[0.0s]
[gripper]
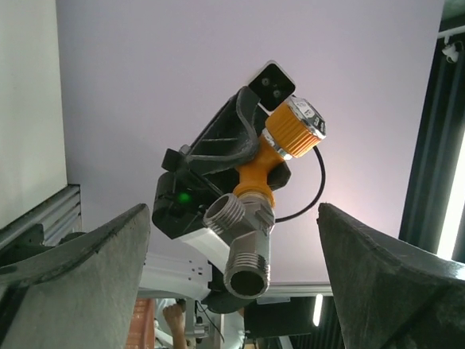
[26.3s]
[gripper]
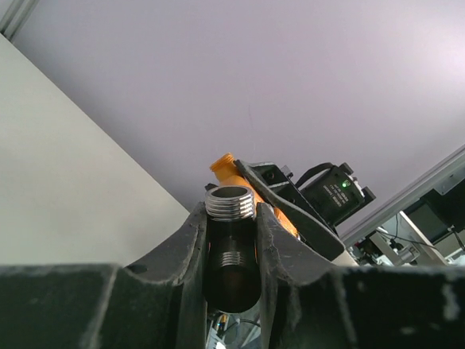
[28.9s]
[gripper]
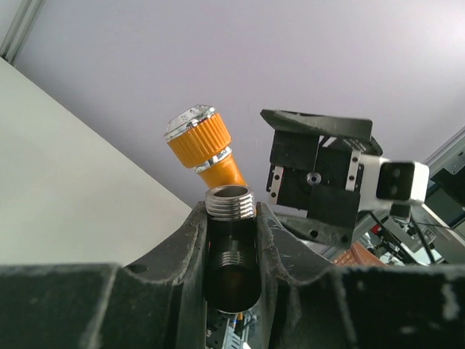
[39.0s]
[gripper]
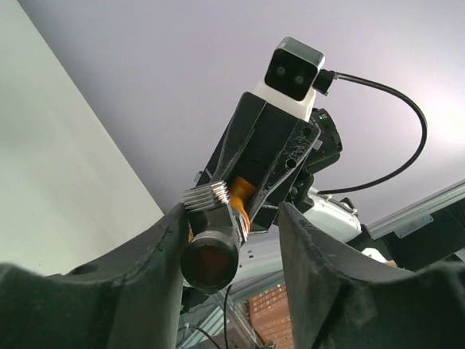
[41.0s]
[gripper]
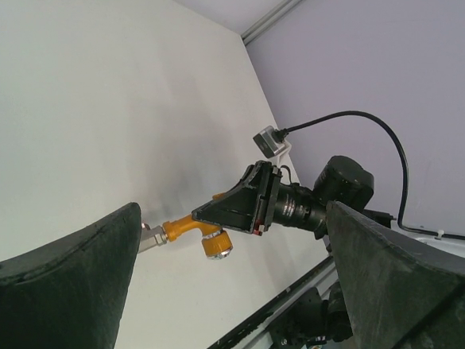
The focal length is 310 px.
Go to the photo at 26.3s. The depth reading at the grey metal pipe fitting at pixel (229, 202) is 12 cm.
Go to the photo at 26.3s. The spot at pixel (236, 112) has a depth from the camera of 80 cm.
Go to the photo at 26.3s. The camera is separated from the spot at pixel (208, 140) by 83 cm.
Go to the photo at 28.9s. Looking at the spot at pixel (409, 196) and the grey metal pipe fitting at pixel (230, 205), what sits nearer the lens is the grey metal pipe fitting at pixel (230, 205).
